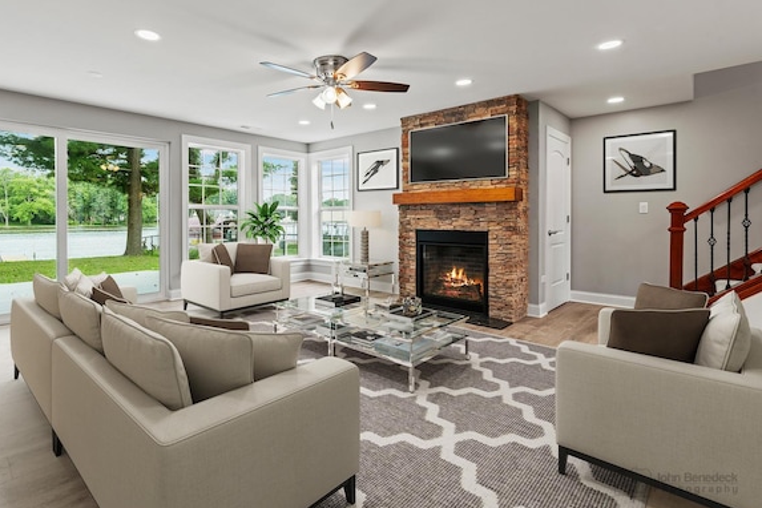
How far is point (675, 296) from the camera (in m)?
2.096
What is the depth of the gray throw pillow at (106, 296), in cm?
216.8
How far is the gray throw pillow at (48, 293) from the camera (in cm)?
236.0
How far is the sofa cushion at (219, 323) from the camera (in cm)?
162.2
